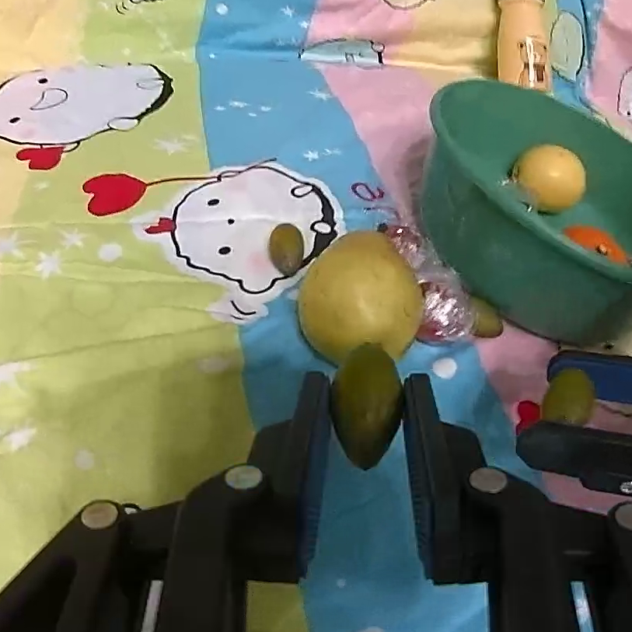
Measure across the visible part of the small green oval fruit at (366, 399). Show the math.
Physical span ≈ 3.2 cm
Opposite edges: (366, 343), (366, 469)
Span in pixels = 469 − 343 = 126 px
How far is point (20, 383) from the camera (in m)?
0.159
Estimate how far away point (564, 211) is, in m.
0.349
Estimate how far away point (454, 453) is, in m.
0.088
